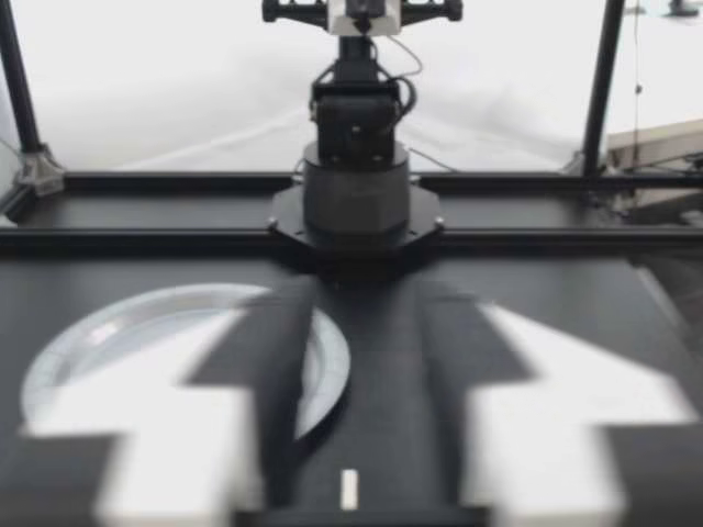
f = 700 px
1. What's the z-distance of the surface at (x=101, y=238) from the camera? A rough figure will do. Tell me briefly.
Maybe 725 mm.
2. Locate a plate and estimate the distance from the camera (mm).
(x=133, y=331), 597 mm
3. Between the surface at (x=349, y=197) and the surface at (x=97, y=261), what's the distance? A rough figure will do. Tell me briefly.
Best guess: 268 mm.
